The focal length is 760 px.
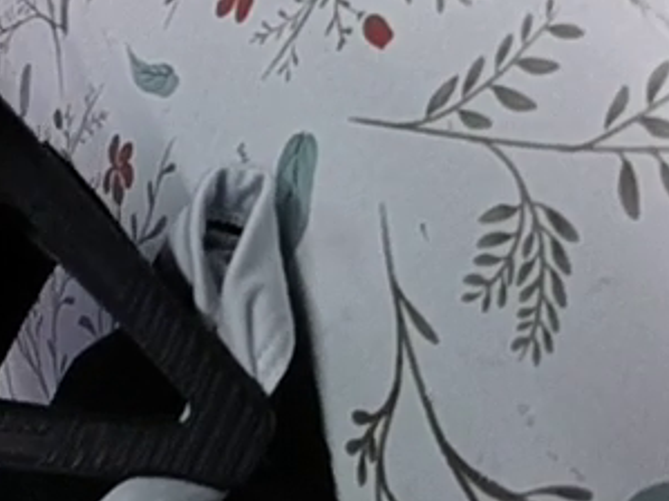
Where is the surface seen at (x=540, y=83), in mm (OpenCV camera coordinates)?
(32, -26, 115)

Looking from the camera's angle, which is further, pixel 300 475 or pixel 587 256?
pixel 300 475

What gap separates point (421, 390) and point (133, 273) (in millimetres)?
52

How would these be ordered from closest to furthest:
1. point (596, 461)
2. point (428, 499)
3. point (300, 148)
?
point (596, 461)
point (428, 499)
point (300, 148)

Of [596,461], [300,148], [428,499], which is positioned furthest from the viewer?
[300,148]

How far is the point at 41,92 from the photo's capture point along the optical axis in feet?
0.81

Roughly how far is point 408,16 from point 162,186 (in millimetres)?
81

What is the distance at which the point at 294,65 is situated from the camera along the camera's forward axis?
156 millimetres

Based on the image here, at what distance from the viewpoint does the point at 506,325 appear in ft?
0.38

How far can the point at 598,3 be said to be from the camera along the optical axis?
4.24 inches

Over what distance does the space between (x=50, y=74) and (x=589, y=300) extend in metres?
0.20

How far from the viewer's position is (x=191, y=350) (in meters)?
0.13

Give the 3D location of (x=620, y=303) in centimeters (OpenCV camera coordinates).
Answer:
(4.1, 0.7, 10.3)

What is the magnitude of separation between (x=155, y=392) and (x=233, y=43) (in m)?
0.08

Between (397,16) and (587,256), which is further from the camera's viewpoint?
(397,16)

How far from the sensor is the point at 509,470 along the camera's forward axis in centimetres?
11.4

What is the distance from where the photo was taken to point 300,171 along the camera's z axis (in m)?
0.15

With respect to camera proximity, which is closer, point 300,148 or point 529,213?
point 529,213

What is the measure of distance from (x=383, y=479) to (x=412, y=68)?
0.07m

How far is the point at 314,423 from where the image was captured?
14.5 cm

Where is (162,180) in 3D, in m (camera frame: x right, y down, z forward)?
(-0.043, -0.018, 0.188)

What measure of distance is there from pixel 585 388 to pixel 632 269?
19 mm

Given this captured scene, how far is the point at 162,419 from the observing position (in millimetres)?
126
